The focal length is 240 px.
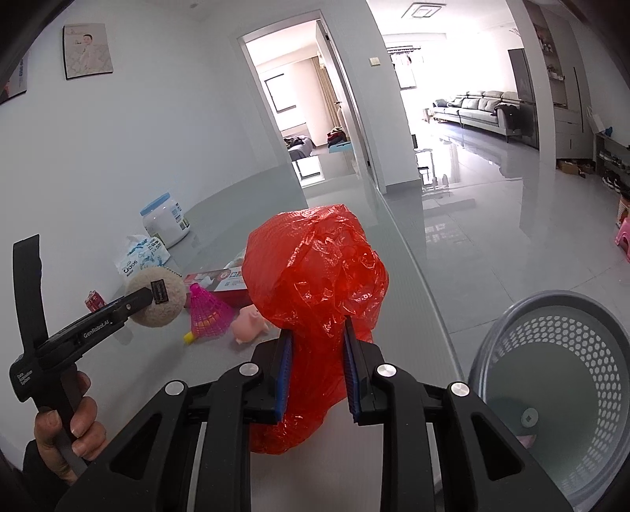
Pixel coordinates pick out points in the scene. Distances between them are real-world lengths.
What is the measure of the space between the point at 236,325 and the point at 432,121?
22.533 feet

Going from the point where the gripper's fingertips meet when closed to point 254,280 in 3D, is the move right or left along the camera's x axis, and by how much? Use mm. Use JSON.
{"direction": "left", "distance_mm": 32}

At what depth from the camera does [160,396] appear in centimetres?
6.0

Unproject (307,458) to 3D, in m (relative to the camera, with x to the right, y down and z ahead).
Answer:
(-0.007, 0.154, 0.152)

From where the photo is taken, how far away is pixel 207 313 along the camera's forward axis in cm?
28.9

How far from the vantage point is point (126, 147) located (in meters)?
0.65

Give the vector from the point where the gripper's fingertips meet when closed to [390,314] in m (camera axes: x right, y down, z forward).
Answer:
(0.077, 0.012, 0.117)

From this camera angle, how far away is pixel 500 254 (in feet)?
3.86

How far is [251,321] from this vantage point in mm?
263

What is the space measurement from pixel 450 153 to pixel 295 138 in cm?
275.1

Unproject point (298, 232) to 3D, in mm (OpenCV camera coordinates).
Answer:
(-9, -17, 117)

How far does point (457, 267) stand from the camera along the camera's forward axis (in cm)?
122.9

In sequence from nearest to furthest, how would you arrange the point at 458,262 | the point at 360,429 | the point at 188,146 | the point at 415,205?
1. the point at 360,429
2. the point at 188,146
3. the point at 458,262
4. the point at 415,205

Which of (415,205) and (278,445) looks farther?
(415,205)

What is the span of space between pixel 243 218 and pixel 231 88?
1825 mm

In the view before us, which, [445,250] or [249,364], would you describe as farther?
[445,250]

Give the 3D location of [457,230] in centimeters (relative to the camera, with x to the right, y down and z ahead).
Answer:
(99.9, -27.4, 148.8)

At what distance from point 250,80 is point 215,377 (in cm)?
234.0

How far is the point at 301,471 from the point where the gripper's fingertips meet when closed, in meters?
0.13

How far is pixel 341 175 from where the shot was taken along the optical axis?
68.6 cm

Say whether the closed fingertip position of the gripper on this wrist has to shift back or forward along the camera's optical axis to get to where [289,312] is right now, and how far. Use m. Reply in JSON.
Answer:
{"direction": "back", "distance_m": 0.025}

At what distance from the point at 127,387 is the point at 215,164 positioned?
148.3 cm

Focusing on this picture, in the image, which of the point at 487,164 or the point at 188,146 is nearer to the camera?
the point at 188,146

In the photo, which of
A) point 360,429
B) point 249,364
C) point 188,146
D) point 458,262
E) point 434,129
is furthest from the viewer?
point 434,129

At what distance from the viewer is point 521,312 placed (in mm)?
199

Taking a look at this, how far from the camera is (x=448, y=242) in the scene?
1417 millimetres

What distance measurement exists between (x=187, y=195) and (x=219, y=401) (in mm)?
1269
